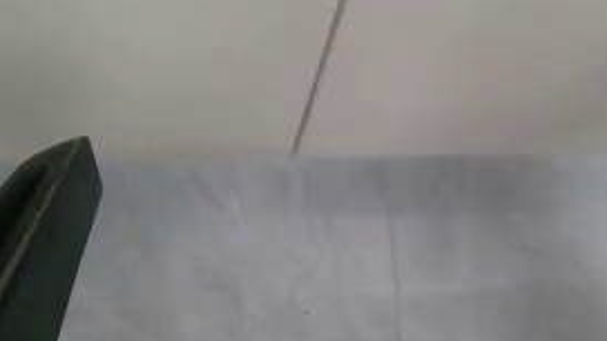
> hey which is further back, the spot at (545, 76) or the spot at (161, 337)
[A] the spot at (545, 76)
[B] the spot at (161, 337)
B
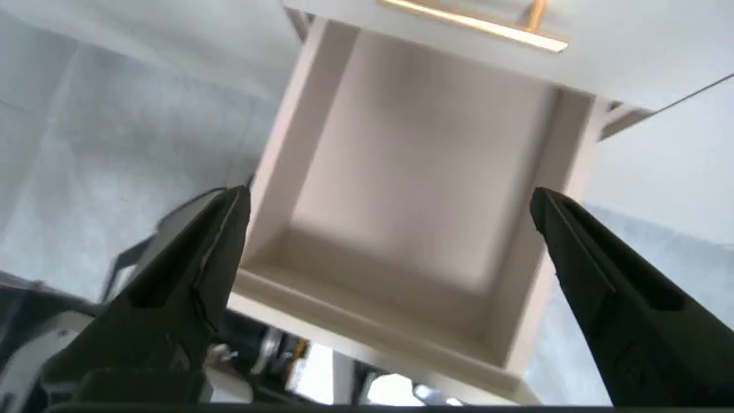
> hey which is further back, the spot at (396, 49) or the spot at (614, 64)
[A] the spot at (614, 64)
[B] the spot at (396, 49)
B
